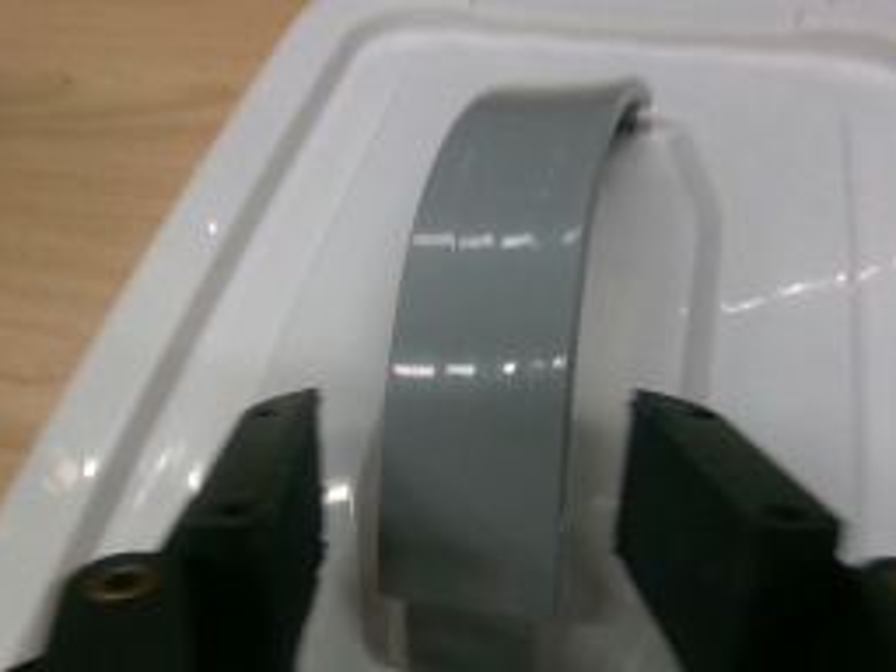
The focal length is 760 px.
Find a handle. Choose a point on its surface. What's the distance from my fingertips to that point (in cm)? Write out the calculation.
Where the fingertips would meet: at (458, 464), depth ≈ 11.2 cm
Handle: at (498, 404), depth ≈ 9.7 cm
Ahead = object depth − fingertip depth = 9.7 − 11.2 = -1.5 cm
Right of the fingertips ≈ 0.4 cm
Down from the fingertips ≈ -0.8 cm
Distance = √(ahead² + right² + down²) = √((-1.5)² + 0.4² + (-0.8)²) = 1.7 cm
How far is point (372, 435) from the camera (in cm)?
14.1
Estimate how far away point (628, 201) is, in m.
0.17
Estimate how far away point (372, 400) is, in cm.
14.5
